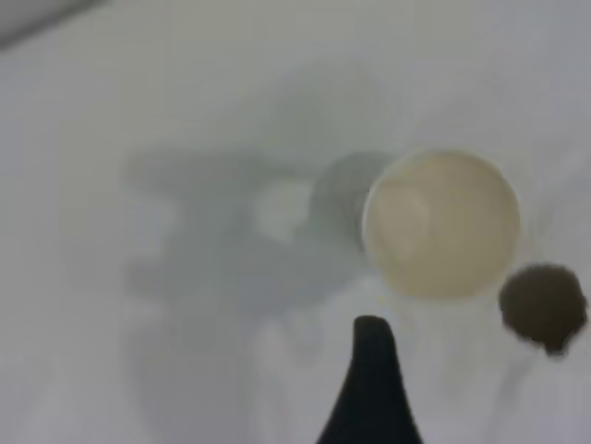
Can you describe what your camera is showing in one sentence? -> A blurry view looks down on a pale cup-like object and a smaller dark brown, roundish object on a light surface, with shadows to the left and a dark gripper finger at the bottom edge.
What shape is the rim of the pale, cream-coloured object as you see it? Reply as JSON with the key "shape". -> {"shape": "round"}
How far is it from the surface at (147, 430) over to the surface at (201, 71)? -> 26.8 cm
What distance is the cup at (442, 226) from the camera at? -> 41.2 cm
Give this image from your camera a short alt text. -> Pale cup and dark object on light surface
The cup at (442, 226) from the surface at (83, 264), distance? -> 26.2 cm
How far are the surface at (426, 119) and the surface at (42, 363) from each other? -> 33.5 cm
